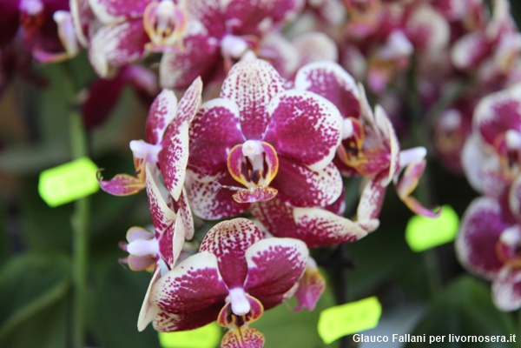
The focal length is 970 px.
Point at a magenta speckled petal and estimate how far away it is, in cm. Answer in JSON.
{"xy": [179, 141], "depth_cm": 31.1}
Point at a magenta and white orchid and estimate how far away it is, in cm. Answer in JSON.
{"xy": [261, 145], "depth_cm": 32.3}
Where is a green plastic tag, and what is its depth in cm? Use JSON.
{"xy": [349, 318], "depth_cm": 40.3}
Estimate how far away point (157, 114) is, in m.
0.340
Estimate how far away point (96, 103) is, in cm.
46.1
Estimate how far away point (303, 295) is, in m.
0.350
